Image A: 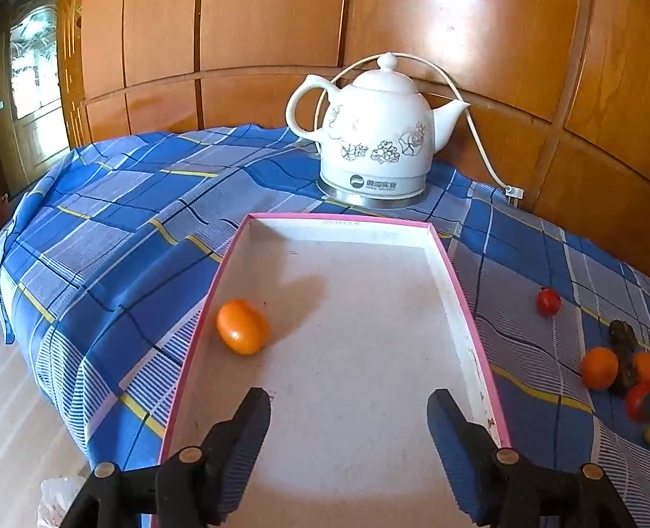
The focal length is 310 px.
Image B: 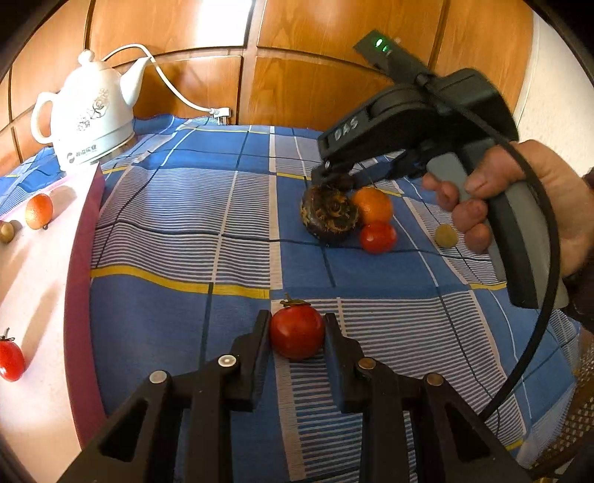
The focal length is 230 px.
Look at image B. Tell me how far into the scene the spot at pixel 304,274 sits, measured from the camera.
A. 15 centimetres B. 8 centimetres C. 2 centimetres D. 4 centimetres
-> A. 15 centimetres
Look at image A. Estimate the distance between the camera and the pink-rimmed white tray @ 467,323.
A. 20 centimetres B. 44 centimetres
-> A. 20 centimetres
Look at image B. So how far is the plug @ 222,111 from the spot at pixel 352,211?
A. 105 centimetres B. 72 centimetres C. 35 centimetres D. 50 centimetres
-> C. 35 centimetres
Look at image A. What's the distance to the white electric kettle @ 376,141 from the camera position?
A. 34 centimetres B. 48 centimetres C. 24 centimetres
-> A. 34 centimetres
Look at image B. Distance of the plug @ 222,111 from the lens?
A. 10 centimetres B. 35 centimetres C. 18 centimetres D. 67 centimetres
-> B. 35 centimetres
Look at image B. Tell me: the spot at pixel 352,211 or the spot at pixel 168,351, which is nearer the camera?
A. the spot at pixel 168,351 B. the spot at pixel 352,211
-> A. the spot at pixel 168,351
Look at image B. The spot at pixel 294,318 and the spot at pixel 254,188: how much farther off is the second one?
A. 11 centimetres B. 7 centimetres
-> A. 11 centimetres
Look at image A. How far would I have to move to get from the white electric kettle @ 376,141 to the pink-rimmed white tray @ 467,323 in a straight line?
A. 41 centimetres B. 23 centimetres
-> B. 23 centimetres
